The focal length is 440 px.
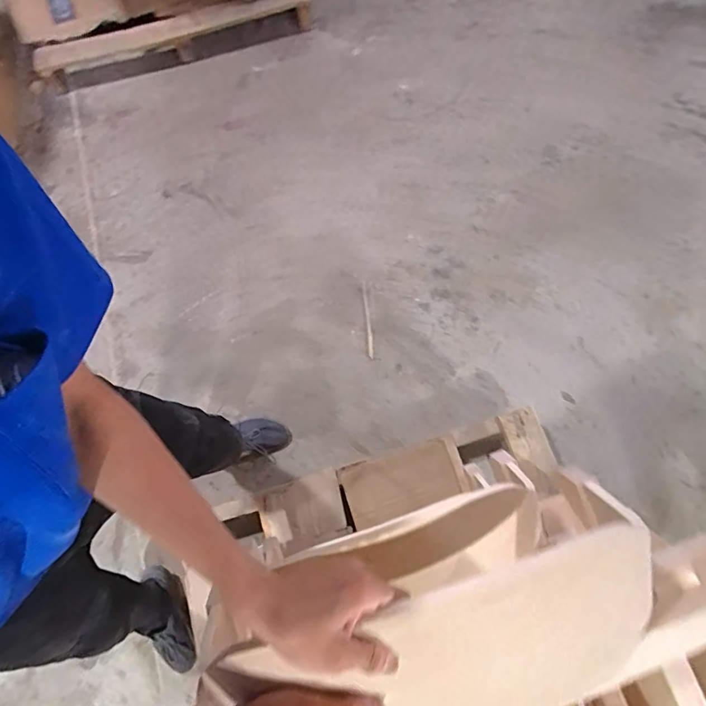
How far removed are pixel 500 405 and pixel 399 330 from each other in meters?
0.394

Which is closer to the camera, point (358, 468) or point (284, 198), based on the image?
point (358, 468)

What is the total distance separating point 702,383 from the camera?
1.372m

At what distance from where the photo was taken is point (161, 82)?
1.694 metres

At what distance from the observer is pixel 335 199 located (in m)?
1.555

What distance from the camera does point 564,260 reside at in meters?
1.412

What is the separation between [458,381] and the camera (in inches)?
53.34

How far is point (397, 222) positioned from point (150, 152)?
37.37 inches

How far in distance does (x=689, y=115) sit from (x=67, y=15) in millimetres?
2315

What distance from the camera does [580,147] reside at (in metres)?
1.533

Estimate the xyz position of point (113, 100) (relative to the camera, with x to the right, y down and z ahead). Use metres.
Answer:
(-0.899, -0.949, 1.666)

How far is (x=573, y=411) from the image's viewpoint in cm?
134.2

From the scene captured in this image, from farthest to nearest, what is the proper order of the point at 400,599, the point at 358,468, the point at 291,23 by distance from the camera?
1. the point at 291,23
2. the point at 358,468
3. the point at 400,599

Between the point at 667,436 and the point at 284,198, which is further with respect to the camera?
the point at 284,198

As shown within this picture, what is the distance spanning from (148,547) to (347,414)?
2.175 feet

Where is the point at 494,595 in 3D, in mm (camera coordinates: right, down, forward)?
(108, 185, 339)

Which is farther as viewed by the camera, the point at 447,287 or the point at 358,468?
the point at 447,287

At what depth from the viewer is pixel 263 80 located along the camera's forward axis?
5.546 feet

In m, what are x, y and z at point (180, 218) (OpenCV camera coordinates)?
(-0.601, -0.469, 1.542)

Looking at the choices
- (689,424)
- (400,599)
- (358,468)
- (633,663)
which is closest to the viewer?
(400,599)

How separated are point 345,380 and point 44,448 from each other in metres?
1.128

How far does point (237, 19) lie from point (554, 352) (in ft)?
5.615

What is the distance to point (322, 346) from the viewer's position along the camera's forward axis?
1384 mm
